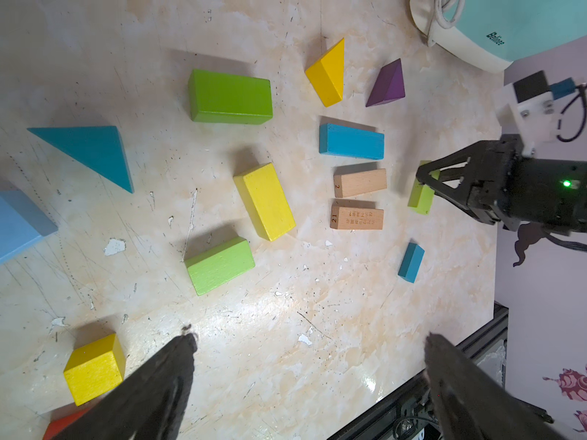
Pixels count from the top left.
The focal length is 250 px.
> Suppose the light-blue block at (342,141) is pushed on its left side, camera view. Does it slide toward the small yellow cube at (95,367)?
no
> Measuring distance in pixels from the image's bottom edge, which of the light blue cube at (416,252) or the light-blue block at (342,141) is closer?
the light blue cube
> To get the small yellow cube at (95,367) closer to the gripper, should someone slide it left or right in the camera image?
right
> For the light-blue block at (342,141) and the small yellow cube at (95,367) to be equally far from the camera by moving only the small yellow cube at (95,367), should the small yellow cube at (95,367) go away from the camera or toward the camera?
away from the camera
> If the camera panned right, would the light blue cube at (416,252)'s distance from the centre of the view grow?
no
